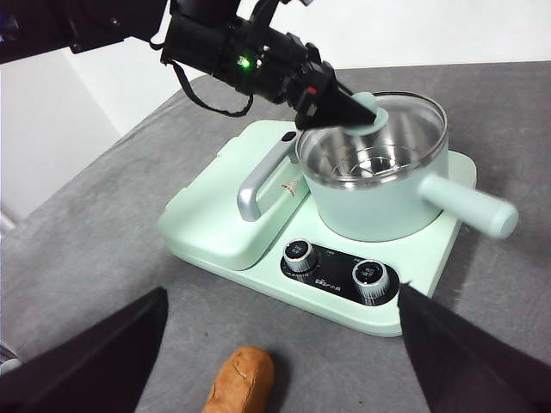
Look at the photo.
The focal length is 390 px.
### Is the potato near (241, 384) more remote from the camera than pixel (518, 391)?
yes

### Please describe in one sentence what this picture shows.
A black robotic arm reaches over a mint-green countertop cooker with a metal-lined pot, while an orange-brown, potato-like object lies in front of it on a grey surface.

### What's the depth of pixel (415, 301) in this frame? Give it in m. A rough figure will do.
0.11

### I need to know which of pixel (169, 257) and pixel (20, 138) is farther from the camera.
pixel (20, 138)

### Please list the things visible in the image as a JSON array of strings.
["black robotic arm", "mint-green cooker with two knobs", "pot with a side handle", "mint-green rectangular piece with a grey handle", "orange-brown potato-like object", "dark gripper fingers", "grey surface"]

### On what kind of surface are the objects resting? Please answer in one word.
Table

